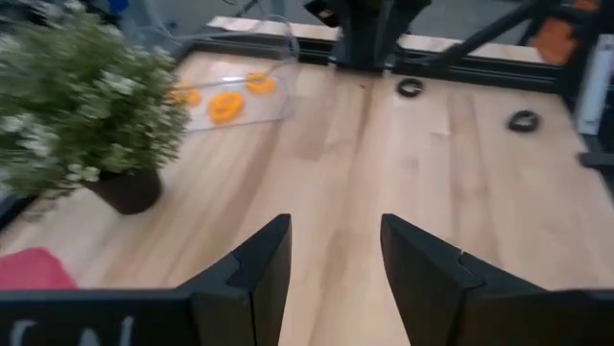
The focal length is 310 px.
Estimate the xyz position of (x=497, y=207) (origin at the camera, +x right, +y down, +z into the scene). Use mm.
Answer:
(237, 39, 389)

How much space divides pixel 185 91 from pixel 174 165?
189 mm

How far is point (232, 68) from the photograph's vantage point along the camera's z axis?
625 mm

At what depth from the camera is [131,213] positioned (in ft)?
1.27

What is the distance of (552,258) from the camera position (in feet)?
1.12

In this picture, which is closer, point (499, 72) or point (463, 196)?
point (463, 196)

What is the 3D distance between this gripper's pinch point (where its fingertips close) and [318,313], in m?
0.23

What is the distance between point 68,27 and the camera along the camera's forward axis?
0.26 meters

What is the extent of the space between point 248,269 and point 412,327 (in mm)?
46

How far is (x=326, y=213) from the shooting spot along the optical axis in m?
0.39

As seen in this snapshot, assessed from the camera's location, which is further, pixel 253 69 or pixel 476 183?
pixel 253 69

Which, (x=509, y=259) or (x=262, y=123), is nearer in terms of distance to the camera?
(x=509, y=259)

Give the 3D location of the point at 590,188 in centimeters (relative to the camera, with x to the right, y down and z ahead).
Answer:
(37.3, 1.7, 40.8)

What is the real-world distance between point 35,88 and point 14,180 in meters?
0.08

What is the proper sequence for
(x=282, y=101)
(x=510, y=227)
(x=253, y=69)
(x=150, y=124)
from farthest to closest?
(x=253, y=69) → (x=282, y=101) → (x=510, y=227) → (x=150, y=124)

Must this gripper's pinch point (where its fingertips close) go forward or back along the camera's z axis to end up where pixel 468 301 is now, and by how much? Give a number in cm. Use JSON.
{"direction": "back", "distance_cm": 5.3}

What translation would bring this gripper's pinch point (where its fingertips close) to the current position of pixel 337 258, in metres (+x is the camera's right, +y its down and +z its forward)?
(0.021, 0.072, 0.235)

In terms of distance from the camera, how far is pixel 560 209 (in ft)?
1.27

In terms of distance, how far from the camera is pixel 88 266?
13.37 inches

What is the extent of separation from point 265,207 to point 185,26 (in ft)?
9.51

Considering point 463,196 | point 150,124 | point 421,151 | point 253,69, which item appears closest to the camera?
point 150,124

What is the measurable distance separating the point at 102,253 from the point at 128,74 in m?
0.21

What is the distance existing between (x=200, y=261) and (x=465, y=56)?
552 millimetres

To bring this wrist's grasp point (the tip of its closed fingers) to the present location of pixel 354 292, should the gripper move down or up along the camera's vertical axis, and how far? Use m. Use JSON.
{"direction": "down", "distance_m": 0.101}

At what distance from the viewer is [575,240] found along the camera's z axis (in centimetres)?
35.6

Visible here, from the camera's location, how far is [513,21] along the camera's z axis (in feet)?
1.63

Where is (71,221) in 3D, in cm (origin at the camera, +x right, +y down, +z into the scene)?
(-29.5, 5.6, 38.0)
